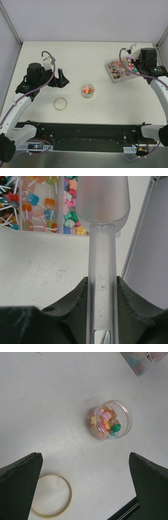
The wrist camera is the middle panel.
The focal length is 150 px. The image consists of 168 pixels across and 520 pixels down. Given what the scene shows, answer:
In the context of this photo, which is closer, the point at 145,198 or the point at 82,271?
the point at 82,271

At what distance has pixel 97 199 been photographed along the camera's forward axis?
0.140 meters

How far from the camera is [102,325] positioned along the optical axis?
10.9cm

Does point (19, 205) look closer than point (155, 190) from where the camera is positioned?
Yes

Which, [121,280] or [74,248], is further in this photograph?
[74,248]

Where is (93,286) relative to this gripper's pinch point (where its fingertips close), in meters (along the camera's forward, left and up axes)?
(-0.024, 0.011, -0.002)

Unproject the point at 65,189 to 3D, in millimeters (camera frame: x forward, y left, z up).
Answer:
(335, 39, 153)

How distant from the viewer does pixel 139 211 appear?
46.0 centimetres

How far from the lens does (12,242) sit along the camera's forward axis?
12.76 inches

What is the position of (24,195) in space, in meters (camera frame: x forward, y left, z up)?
(0.309, 0.113, 0.124)

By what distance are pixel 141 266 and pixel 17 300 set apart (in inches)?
14.13

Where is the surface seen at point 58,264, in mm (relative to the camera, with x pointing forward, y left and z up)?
(368, 58, -10)

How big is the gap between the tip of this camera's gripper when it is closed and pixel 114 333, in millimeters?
53

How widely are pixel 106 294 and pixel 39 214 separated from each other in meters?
0.265

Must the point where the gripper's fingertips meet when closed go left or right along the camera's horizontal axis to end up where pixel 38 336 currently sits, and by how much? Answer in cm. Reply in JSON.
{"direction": "left", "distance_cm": 3.1}

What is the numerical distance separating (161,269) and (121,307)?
0.380 m

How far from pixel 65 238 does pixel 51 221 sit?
51 millimetres

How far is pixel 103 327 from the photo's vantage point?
0.109m

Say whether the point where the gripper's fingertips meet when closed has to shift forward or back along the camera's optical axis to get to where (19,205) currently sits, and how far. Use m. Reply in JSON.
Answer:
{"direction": "forward", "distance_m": 0.147}

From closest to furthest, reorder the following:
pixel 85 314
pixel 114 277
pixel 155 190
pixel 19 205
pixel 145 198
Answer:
pixel 85 314
pixel 114 277
pixel 19 205
pixel 145 198
pixel 155 190

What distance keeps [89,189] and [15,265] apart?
0.818 feet

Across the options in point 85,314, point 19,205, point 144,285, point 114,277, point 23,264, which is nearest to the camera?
point 85,314

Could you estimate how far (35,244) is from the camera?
13.47 inches

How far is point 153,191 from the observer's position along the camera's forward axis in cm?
51.2

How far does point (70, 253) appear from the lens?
37.8 centimetres

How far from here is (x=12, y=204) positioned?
0.934 feet

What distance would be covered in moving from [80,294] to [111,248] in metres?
0.058
